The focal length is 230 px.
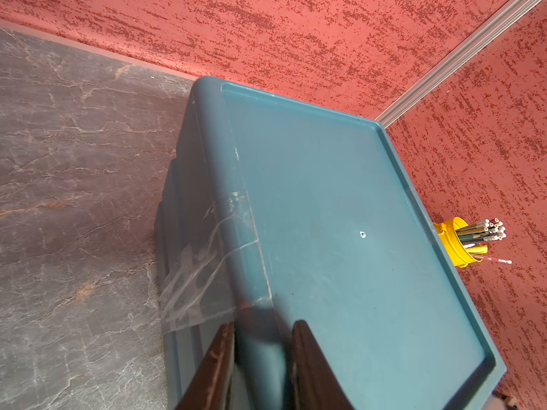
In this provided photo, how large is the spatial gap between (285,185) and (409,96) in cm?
76.2

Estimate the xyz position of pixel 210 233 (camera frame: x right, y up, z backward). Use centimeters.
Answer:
(-3.0, -1.2, -10.7)

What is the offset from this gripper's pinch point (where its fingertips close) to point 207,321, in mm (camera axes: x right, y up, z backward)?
(-29, -4, -17)

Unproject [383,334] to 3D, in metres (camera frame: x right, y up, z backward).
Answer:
(0.059, -0.066, -0.129)

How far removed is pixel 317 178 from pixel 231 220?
7.9cm

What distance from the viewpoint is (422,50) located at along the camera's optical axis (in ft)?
1.93

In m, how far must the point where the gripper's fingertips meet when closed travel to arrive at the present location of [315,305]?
0.03

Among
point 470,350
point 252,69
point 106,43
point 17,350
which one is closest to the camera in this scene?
point 470,350

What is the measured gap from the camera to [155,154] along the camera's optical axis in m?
0.34

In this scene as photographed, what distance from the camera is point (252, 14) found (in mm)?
408

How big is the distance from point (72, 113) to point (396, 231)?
16.16 inches

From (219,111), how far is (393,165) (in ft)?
0.56

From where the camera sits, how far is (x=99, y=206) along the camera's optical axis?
275 mm

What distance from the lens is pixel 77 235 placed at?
25.1cm

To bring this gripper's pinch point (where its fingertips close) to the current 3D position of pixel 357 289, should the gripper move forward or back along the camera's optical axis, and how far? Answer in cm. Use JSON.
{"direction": "forward", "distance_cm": 3.8}

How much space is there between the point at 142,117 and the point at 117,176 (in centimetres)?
10.9

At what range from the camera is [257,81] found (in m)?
0.54

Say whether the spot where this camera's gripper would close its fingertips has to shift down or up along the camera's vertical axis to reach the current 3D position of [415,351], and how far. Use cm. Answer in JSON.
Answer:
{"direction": "down", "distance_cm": 2.9}

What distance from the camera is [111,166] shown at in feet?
0.99

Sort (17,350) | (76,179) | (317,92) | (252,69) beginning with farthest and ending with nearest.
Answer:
(317,92) → (252,69) → (76,179) → (17,350)

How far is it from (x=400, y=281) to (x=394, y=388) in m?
0.06

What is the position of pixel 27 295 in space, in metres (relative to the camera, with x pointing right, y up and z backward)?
(-0.239, -0.082, -0.212)

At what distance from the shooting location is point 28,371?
19.4 cm

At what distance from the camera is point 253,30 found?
0.43m

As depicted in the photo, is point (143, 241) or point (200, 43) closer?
point (143, 241)

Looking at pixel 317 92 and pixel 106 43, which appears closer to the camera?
pixel 106 43

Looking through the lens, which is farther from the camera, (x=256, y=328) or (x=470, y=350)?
(x=470, y=350)
